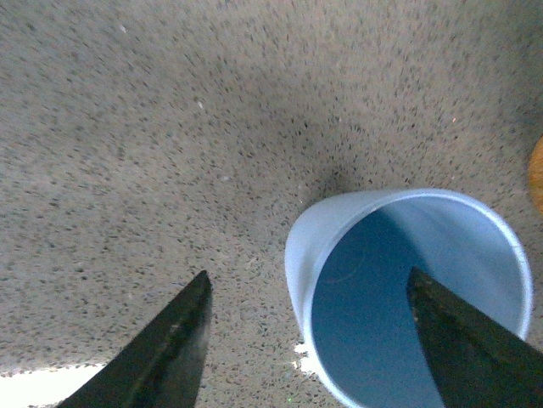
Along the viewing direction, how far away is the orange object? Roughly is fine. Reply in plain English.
From the lens, the orange object is about 227 mm away.

